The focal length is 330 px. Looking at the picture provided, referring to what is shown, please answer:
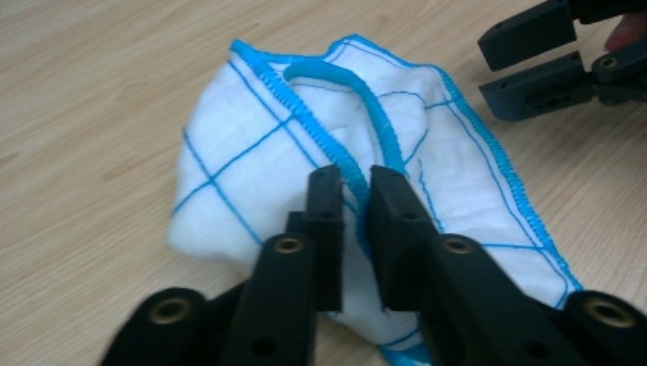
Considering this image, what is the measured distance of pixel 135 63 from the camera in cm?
23.3

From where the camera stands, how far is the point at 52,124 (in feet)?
0.677

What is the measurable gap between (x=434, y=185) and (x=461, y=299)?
11.8 centimetres

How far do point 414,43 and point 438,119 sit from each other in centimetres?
7.1

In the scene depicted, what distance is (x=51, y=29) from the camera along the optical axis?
0.853ft

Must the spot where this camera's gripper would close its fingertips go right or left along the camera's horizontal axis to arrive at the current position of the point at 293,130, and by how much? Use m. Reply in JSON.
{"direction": "left", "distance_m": 0.021}

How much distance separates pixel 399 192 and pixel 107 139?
18.7cm

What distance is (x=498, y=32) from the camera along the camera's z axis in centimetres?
16.9

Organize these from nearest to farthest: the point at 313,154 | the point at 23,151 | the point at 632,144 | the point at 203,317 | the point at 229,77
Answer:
1. the point at 203,317
2. the point at 313,154
3. the point at 229,77
4. the point at 632,144
5. the point at 23,151

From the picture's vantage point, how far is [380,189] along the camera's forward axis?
0.091 meters

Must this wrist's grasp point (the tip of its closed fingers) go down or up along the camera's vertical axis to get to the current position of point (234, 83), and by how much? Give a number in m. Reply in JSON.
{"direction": "up", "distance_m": 0.050}

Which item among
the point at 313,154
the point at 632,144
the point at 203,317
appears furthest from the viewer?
the point at 632,144

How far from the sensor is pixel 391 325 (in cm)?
10.1

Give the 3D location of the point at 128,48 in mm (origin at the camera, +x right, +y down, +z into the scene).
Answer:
(-143, -99, 242)

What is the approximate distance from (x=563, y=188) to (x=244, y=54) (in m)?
0.169

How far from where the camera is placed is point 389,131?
0.451 feet

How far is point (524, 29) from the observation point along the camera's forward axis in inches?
6.41

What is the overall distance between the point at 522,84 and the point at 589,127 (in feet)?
0.244

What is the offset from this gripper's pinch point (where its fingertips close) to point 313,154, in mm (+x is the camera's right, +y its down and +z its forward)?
(-14, -16, 3)

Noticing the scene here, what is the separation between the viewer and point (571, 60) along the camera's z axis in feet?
0.438

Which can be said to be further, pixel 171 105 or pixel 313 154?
pixel 171 105

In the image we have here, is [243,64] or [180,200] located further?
[243,64]

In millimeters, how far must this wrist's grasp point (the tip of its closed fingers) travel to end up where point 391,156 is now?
32

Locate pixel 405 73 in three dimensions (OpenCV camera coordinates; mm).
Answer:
(48, -63, 191)

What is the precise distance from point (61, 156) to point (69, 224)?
0.050m

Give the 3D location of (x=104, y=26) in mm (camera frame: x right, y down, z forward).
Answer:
(-172, -123, 258)

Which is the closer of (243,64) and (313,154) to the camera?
(313,154)
